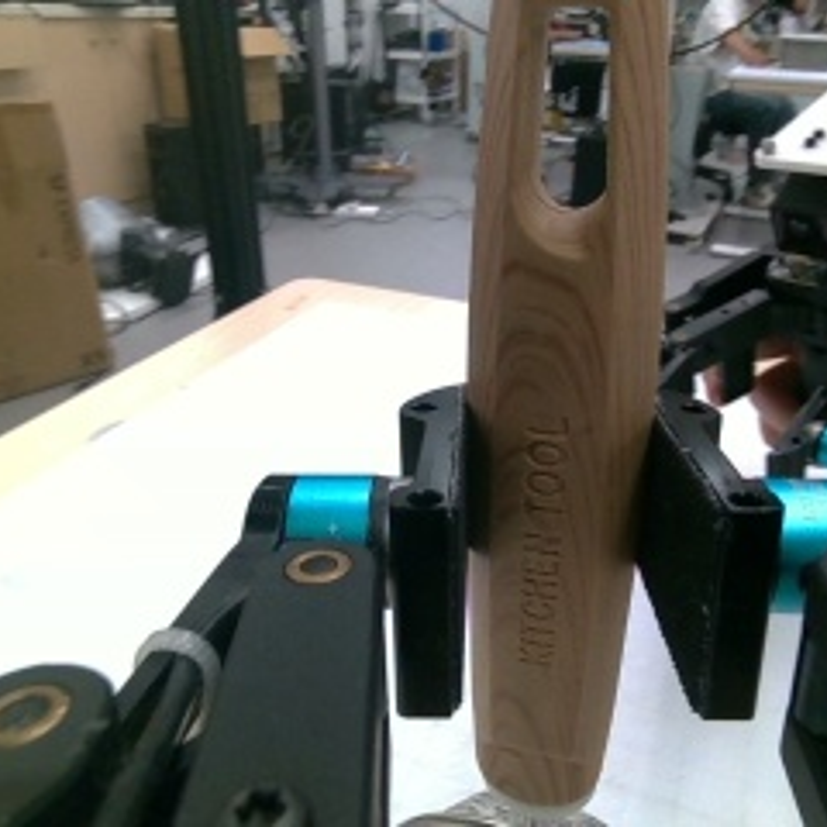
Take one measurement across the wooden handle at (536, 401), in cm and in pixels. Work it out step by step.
Physical size: about 2.3 cm
Edge pixels: (469, 398), (652, 407)
Size in pixels = sqrt((652 - 469)^2 + (407 - 398)^2) = 183 px
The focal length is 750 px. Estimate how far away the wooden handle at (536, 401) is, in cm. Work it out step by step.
Depth = focal length * physical size / size in pixels = 750 * 2.3 / 183 = 9.4 cm
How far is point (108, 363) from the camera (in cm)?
196.0
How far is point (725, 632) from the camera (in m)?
0.08
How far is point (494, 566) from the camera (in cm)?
10.5
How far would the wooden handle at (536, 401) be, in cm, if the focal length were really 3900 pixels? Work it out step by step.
Depth = focal length * physical size / size in pixels = 3900 * 2.3 / 183 = 49.0 cm
